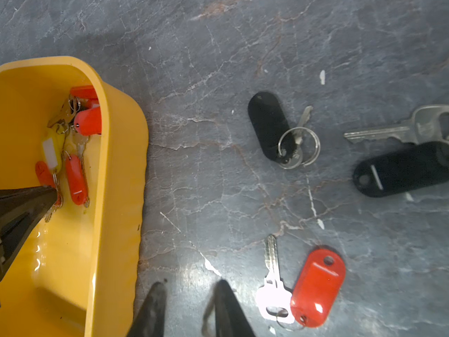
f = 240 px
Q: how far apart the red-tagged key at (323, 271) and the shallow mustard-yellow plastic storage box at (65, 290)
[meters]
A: 0.248
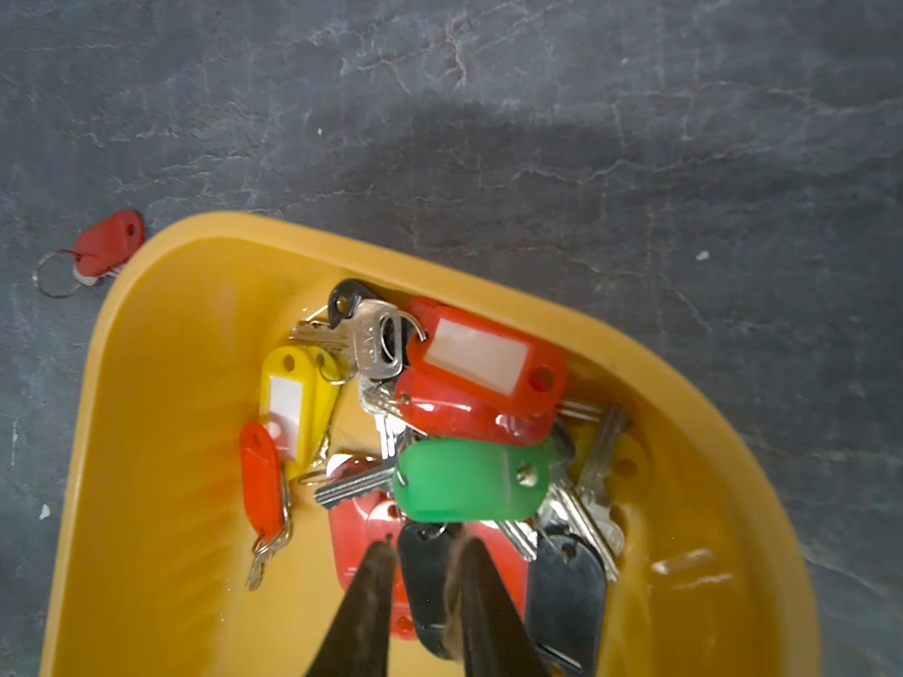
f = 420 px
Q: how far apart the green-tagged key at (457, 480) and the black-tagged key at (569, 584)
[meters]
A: 0.044
